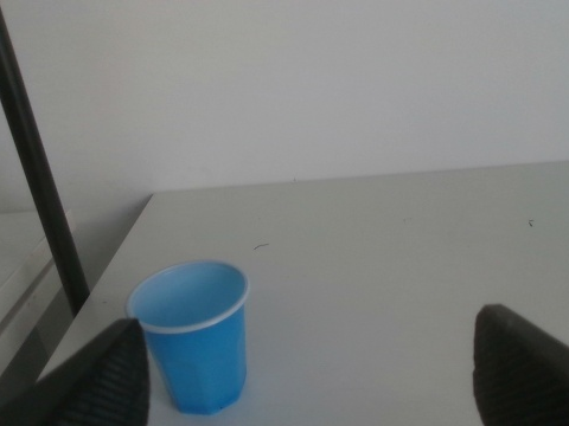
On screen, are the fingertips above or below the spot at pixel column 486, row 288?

below

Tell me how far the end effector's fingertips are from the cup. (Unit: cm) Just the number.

26.7

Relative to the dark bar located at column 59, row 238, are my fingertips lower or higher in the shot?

lower

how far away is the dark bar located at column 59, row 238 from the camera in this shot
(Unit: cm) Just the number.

48.2

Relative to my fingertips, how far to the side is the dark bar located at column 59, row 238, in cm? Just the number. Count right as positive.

-21.7

